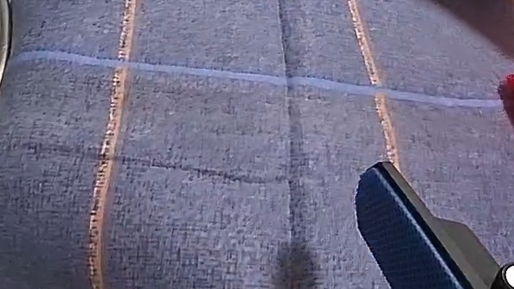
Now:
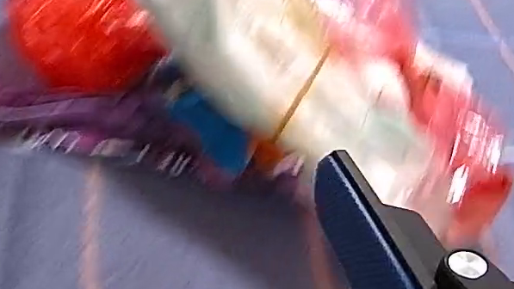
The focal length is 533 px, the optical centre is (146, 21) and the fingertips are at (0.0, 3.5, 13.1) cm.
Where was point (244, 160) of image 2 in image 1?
out of view
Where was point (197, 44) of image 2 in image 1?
out of view
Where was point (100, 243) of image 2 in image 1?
[358, 0]
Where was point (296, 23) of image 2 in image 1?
out of view
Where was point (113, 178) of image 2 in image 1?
out of view
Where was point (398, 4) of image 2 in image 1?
out of view
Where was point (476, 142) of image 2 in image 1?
out of view
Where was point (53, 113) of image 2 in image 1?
out of view
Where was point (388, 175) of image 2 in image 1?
out of view
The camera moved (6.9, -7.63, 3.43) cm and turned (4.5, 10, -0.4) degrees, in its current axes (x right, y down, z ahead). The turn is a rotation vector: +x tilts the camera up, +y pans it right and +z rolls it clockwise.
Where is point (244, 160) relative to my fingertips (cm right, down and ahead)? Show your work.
In image 1: out of view, so can't triangulate
Depth by eye ≈ 19.5 cm
Right of the camera ≈ 3.8 cm
Down from the camera ≈ 5.3 cm
Offset = (right, down, depth) − fingertips = (3.8, 5.3, 19.5) − (0.0, 3.5, 13.1) = (3.8, 1.8, 6.4) cm
Would the fingertips close on that exact spot? no
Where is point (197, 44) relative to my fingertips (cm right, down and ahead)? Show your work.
In image 1: out of view, so can't triangulate
Depth by eye ≈ 18.0 cm
Right of the camera = (x − centre x) × depth ÷ focal length = (197 − 146) × 18.0 ÷ 533 = 1.7 cm
Down from the camera = (y − centre y) × depth ÷ focal length = (44 − 21) × 18.0 ÷ 533 = 0.8 cm
Offset = (right, down, depth) − fingertips = (1.7, 0.8, 18.0) − (0.0, 3.5, 13.1) = (1.7, -2.7, 4.9) cm
Would the fingertips close on that exact spot? no
